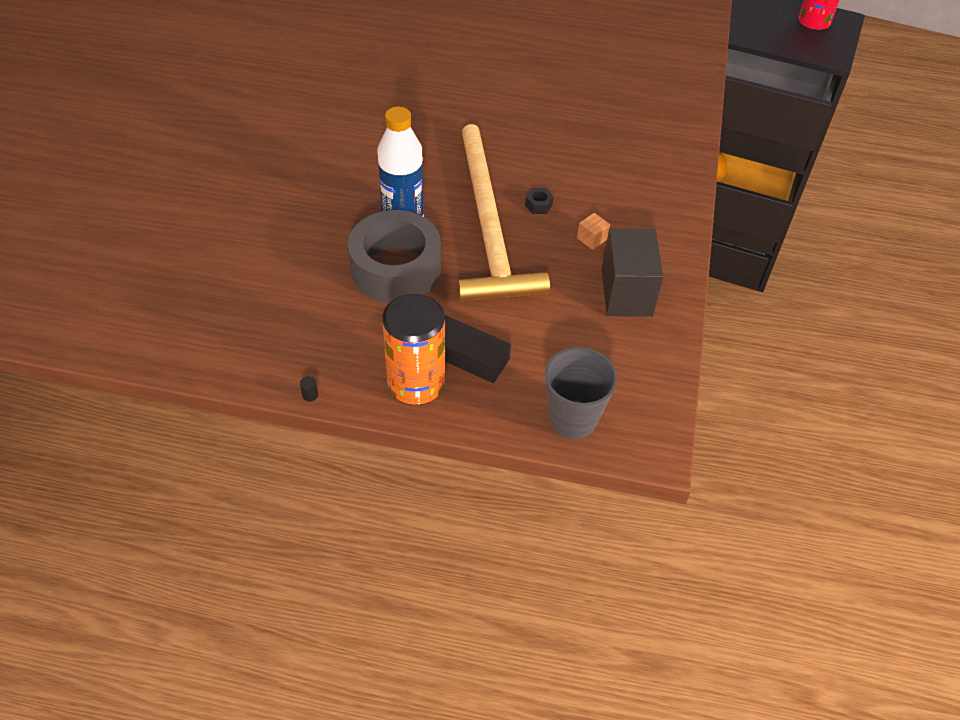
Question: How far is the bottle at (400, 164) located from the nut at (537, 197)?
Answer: Approximately 22.0 cm.

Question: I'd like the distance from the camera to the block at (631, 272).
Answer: Approximately 112.3 cm.

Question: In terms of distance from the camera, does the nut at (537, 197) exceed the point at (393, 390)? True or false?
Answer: True.

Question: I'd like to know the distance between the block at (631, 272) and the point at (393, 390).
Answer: Approximately 30.9 cm.

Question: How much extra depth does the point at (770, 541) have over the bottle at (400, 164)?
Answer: Approximately 78.4 cm.

